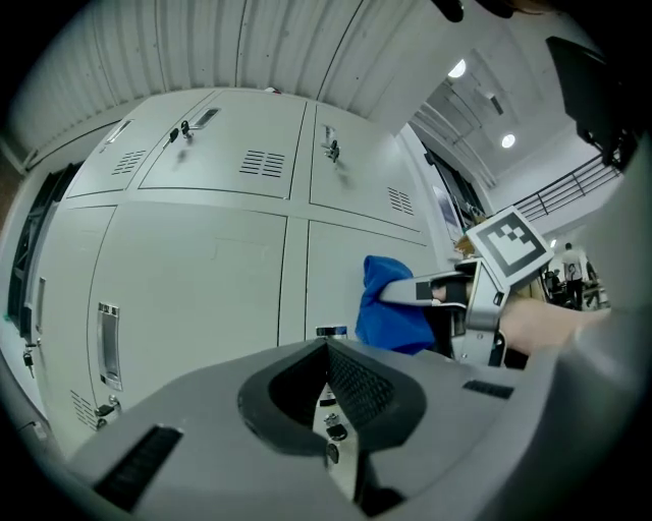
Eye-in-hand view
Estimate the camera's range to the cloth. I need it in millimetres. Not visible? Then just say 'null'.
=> 174 mm
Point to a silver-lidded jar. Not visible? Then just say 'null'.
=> null
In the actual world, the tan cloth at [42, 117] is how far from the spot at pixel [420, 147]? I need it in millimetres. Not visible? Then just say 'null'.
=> null
